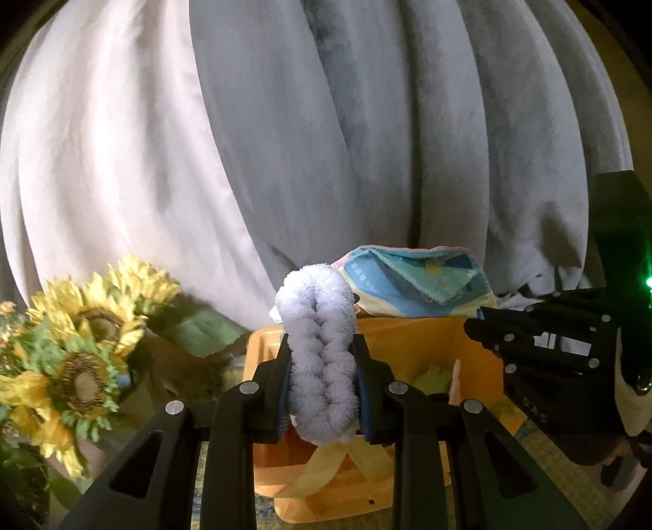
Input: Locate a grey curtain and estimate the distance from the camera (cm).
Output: <326, 142>, 21.4 centimeters
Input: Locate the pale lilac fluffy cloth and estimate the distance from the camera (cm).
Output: <320, 350>, 10.1 centimeters
